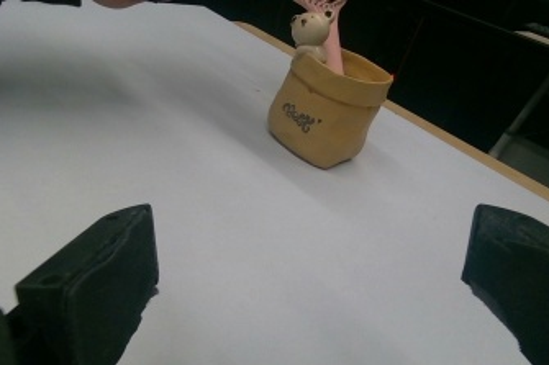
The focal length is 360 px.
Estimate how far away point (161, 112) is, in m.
0.296
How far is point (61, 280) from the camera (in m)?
0.058
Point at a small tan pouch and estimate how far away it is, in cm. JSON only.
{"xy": [326, 103], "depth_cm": 26.0}
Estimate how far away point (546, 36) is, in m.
1.141
